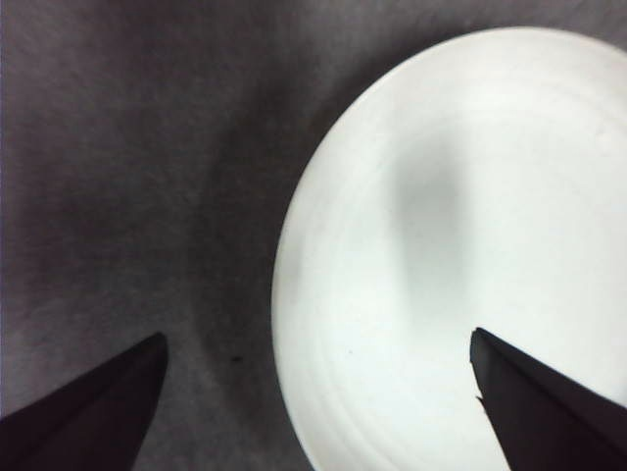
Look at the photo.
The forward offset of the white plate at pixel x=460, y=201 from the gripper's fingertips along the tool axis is 0.074 m.
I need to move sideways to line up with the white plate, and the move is 0.057 m right.
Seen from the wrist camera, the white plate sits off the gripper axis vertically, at 0.019 m up.
